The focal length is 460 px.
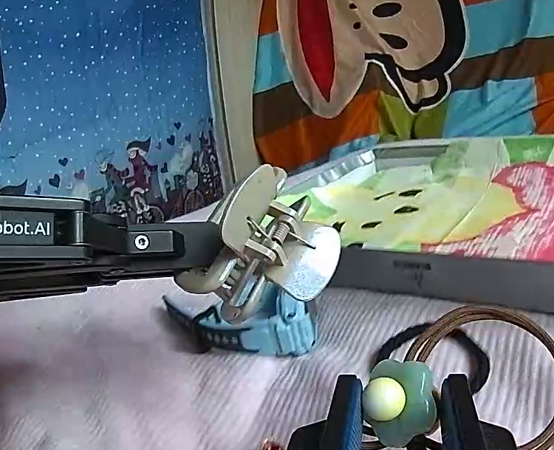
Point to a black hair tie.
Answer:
(473,360)

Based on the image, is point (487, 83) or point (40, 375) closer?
point (40, 375)

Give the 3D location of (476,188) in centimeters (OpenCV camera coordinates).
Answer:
(18.6, -3.7, 39.9)

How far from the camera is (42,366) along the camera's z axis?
0.255 m

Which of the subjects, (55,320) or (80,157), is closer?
(55,320)

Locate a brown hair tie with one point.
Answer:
(540, 367)

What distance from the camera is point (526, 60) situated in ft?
3.941

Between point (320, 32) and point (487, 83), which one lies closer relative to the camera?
point (487, 83)

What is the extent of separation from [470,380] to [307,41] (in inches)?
58.32

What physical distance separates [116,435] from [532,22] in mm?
1520

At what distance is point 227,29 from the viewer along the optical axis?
1.450m

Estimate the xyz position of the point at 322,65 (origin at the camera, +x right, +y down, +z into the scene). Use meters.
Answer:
(0.130, -0.532, 1.451)

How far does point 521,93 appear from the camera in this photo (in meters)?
1.178

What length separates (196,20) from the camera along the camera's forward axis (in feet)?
4.249

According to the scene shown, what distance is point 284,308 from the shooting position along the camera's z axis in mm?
242

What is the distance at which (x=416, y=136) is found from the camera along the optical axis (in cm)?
134.0

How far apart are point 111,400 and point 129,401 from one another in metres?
0.011

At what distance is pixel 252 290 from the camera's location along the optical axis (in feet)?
0.575

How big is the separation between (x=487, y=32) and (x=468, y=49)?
89 mm
